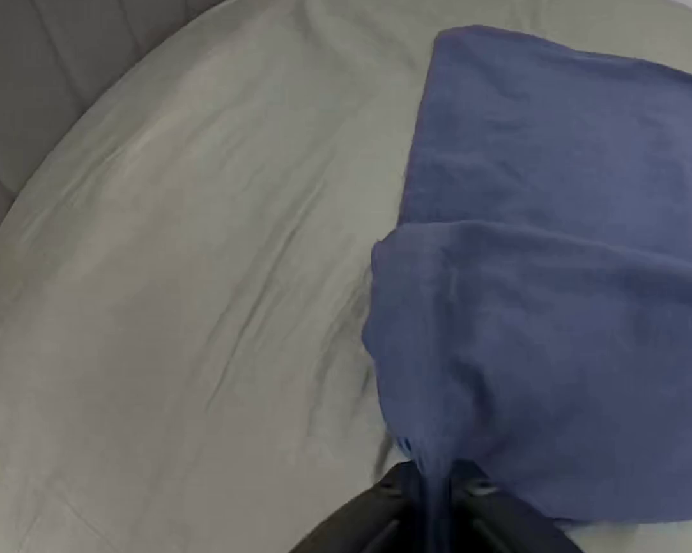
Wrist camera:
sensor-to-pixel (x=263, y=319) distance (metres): 0.164
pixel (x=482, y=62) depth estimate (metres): 0.246
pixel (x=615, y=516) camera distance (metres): 0.086
